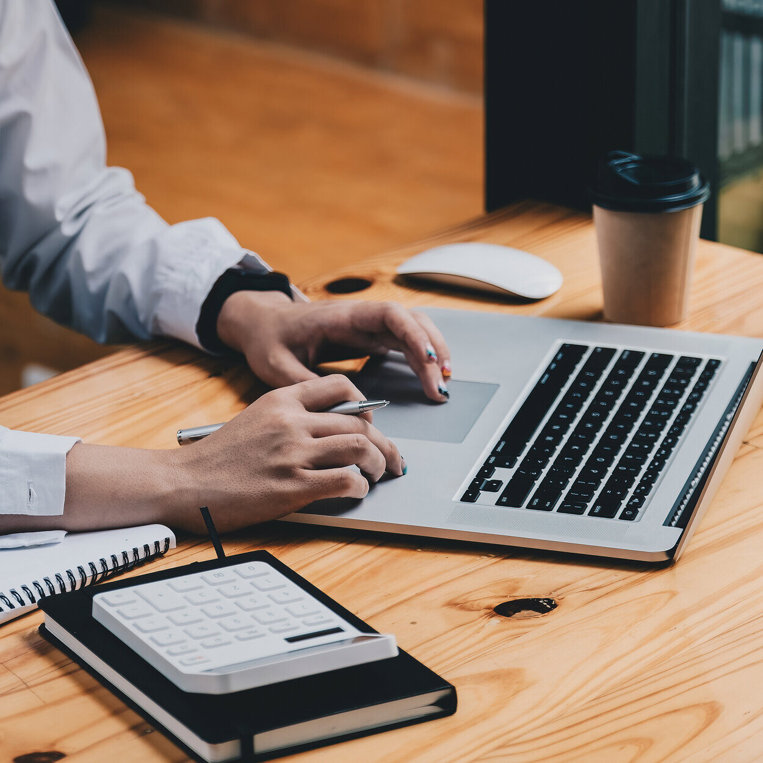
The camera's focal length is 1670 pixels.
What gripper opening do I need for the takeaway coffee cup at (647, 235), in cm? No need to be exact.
7
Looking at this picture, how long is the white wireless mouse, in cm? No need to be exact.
11
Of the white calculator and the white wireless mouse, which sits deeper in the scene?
white wireless mouse
